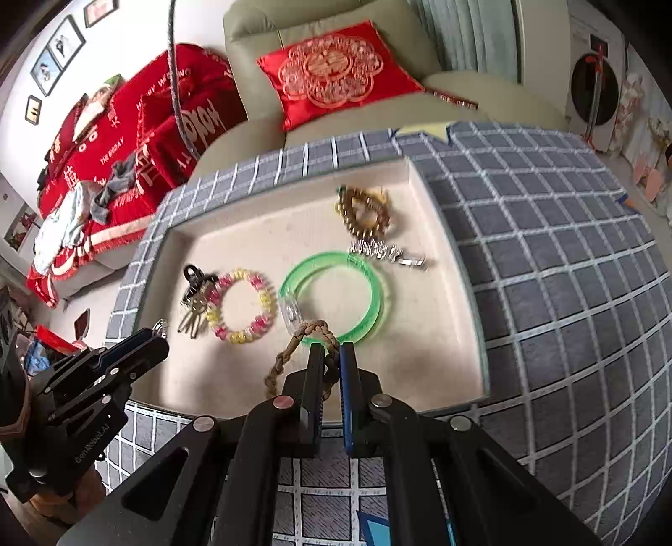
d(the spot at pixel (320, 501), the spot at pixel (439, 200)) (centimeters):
26.3
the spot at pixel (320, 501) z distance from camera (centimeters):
12.6
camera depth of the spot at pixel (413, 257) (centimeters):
18.8
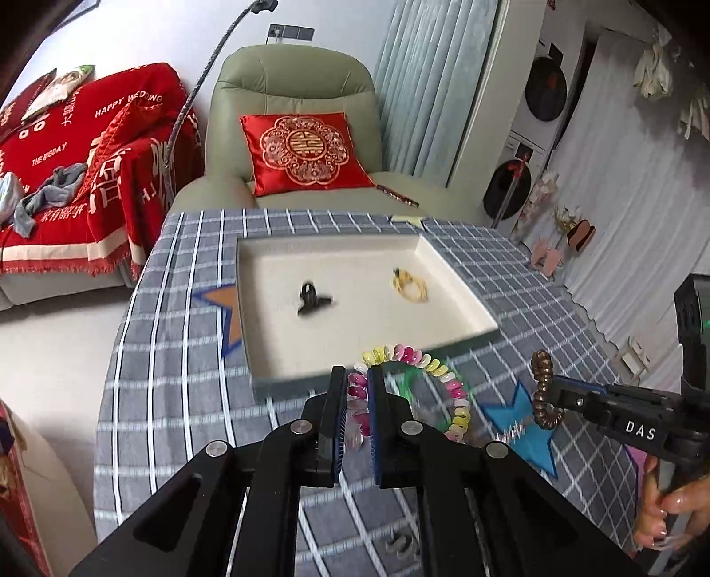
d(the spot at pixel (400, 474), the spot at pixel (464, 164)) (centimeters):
127.9
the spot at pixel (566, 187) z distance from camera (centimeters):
155.4
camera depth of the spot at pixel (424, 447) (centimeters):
7.0
